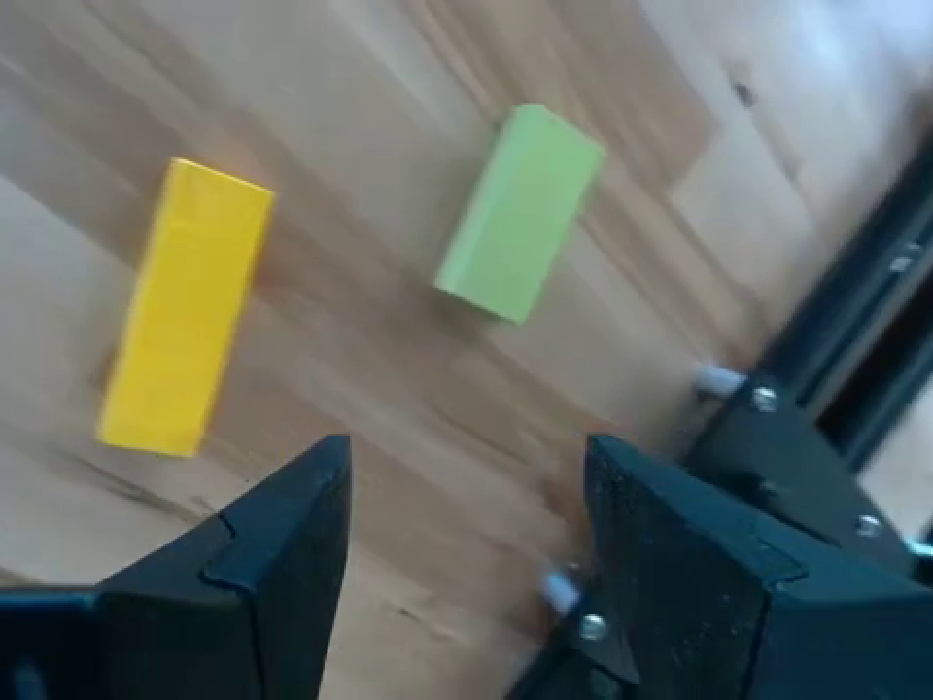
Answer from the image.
Lining my fingers up with the yellow bar at (187, 308) takes a sideways move of 7 cm to the left.
To face the green bar at (518, 210) head-on, the hand should translate 2 cm to the right and 3 cm up.
Counting only the direction the gripper points, the green bar at (518, 210) is ahead of the jaw tips by 10 cm.
